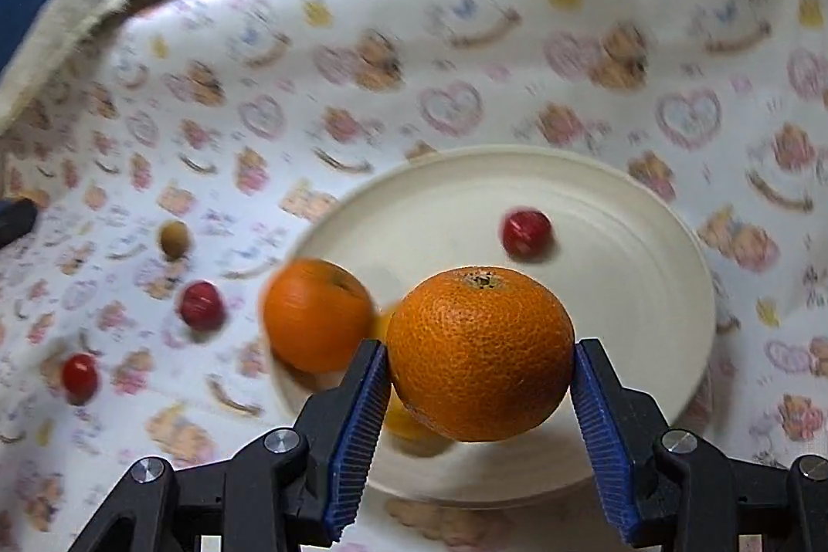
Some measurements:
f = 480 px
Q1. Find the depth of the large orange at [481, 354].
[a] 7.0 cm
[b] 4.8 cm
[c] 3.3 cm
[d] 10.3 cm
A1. [d]

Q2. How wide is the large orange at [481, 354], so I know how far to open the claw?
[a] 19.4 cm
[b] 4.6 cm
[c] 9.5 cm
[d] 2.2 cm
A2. [b]

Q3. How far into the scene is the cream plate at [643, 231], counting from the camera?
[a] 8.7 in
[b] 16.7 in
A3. [a]

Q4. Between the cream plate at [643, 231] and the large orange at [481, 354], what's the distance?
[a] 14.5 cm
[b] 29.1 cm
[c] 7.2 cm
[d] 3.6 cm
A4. [a]

